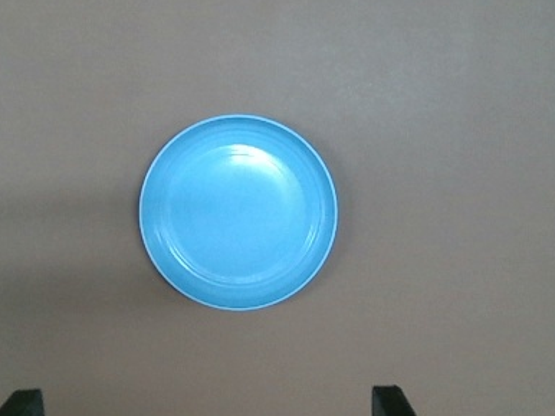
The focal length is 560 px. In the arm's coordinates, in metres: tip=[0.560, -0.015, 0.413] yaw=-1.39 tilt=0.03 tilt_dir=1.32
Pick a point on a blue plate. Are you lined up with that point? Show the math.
Blue plate: pixel (237, 193)
Where the gripper would land: (243, 209)
Gap right in the image ≈ -0.005 m
Gap up in the image ≈ 0.016 m
Image right, in the arm's axes = (cos(yaw), sin(yaw)) = (cos(-1.39), sin(-1.39)) = (0.180, -0.984)
Image up, in the arm's axes = (-sin(yaw), cos(yaw)) = (0.984, 0.180)
Move = gap right × image right + gap up × image up = -0.005 × (0.180, -0.984) + 0.016 × (0.984, 0.180) = (0.015, 0.008) m
New position = tip + move = (0.560, -0.015) + (0.015, 0.008) = (0.575, -0.007) m
Length of the move = √(0.015² + 0.008²) = 0.017 m
Lined up (within 0.02 m)? 0.017 < 0.02, so yes
